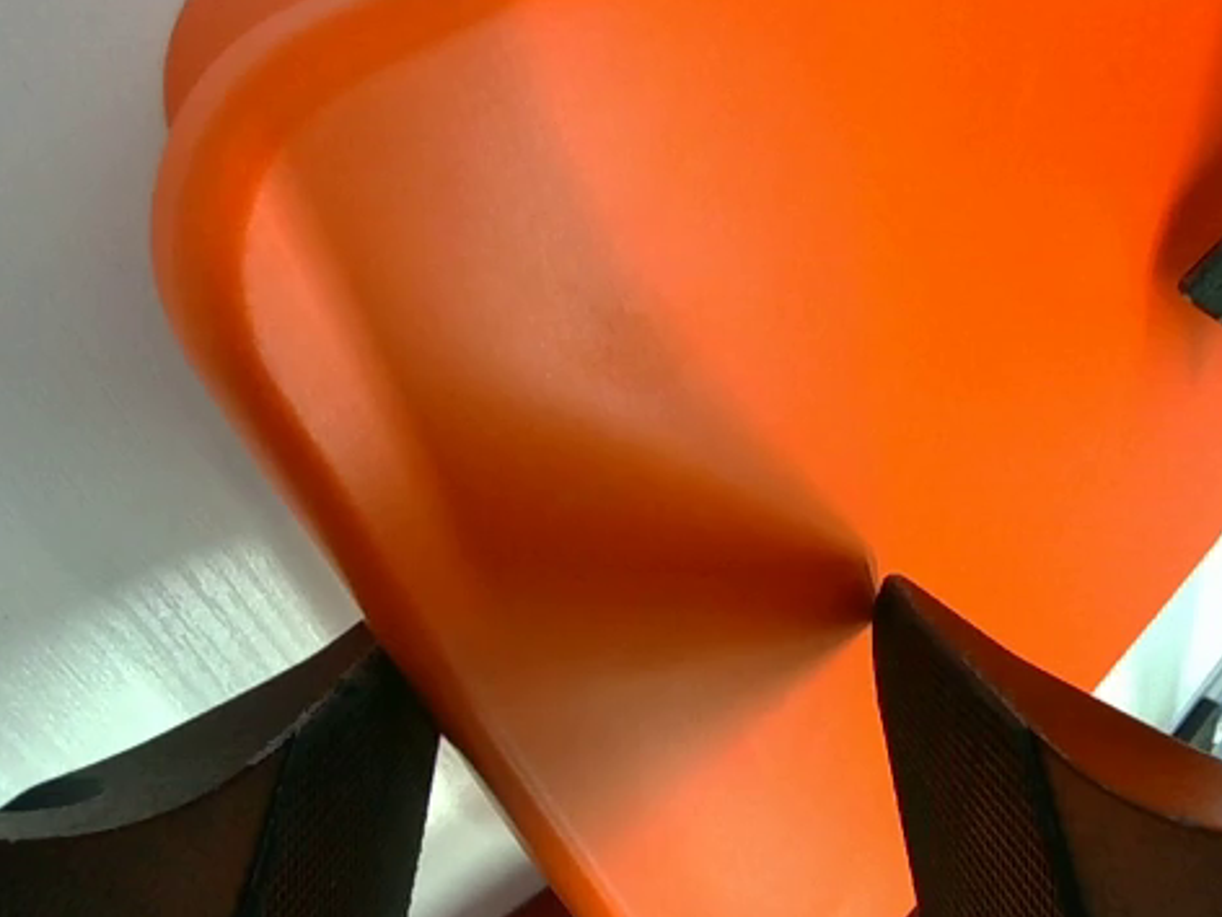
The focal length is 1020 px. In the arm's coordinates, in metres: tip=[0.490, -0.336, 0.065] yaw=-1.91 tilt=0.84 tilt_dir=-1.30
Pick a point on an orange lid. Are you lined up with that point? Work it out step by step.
Orange lid: pixel (677, 231)
Spot straight below the gripper: (660, 594)
Gap right in the image: about -0.017 m
Gap up in the image: about 0.059 m
Image right, in the arm's axes = (cos(yaw), sin(yaw)) = (cos(-1.91), sin(-1.91)) = (-0.333, -0.943)
Image up, in the arm's axes = (-sin(yaw), cos(yaw)) = (0.943, -0.333)
Move = gap right * image right + gap up * image up = -0.017 * (-0.333, -0.943) + 0.059 * (0.943, -0.333) = (0.061, -0.004) m
Target = tip + move = (0.490, -0.336) + (0.061, -0.004) = (0.551, -0.340) m
Distance to move = sqrt(0.061^2 + (-0.004)^2) = 0.061 m
Lined up (within 0.02 m)? 0.061 >= 0.02, so no
